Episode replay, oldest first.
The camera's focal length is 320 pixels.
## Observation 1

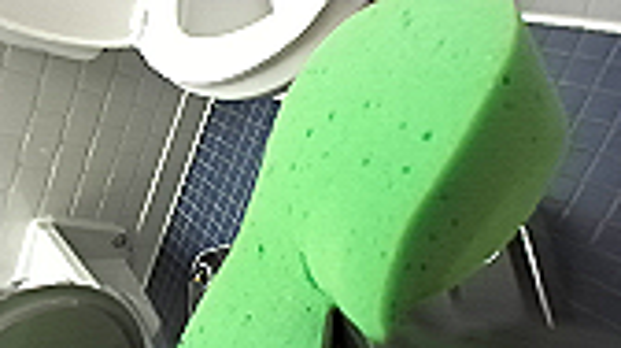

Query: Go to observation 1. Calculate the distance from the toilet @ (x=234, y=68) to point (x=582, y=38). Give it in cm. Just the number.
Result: 61.4
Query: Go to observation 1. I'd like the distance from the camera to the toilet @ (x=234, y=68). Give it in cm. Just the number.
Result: 50.0
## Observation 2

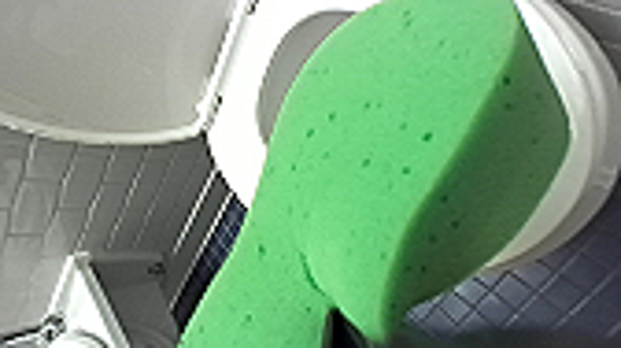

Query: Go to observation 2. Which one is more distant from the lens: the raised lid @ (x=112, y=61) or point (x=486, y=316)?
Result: point (x=486, y=316)
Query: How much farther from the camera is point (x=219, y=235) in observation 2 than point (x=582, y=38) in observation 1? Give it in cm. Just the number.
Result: 56.9
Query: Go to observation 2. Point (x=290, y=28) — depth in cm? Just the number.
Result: 45.0
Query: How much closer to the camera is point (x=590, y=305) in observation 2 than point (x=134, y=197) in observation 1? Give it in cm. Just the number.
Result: 57.5
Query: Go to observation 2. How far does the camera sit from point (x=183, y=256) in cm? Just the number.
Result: 115.1
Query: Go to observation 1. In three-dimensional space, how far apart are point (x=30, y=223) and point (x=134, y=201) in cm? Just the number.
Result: 28.5
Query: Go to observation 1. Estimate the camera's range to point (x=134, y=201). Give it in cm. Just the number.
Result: 111.1
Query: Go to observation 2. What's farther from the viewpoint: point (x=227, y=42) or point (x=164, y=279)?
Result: point (x=164, y=279)
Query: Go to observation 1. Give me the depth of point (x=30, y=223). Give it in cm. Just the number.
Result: 89.2
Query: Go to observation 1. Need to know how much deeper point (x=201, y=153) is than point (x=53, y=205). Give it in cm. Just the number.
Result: 25.7
